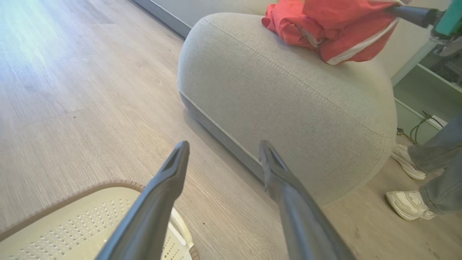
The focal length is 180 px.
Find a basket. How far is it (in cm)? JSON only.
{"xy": [72, 223], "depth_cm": 27.2}
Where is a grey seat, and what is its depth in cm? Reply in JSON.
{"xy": [288, 101], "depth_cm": 36.2}
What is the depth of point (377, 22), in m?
0.295
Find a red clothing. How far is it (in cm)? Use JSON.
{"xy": [325, 21], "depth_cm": 33.0}
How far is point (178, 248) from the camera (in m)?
0.285
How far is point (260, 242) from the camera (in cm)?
44.2
